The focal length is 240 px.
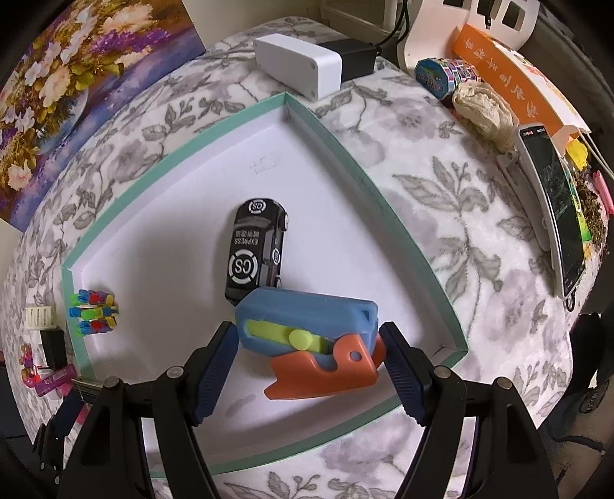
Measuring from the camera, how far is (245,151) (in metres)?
0.178

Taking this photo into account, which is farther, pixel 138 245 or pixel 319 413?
pixel 138 245

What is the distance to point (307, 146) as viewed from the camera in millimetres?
173

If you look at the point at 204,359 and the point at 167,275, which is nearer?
the point at 204,359

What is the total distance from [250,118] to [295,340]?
17.2 centimetres

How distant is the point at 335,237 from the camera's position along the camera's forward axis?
157 millimetres

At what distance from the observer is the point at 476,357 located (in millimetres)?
130

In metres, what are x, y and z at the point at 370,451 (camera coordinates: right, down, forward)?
(0.046, 0.134, 0.124)

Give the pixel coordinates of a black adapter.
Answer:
[354,53]

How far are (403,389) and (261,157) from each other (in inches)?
7.17

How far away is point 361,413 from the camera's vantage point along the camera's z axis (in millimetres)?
131

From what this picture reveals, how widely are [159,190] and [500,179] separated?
1.042 feet

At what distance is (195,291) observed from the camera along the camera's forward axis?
0.518 ft

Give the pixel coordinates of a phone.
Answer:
(553, 207)

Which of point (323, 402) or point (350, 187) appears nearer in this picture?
point (323, 402)

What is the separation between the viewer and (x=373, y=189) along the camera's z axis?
0.135m

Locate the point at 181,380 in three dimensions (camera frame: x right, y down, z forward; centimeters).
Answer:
(-4.4, 4.2, 6.8)

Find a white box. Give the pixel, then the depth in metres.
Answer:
(297, 65), 0.159 metres

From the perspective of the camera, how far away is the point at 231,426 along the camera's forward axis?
136 mm

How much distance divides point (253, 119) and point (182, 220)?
0.102 m
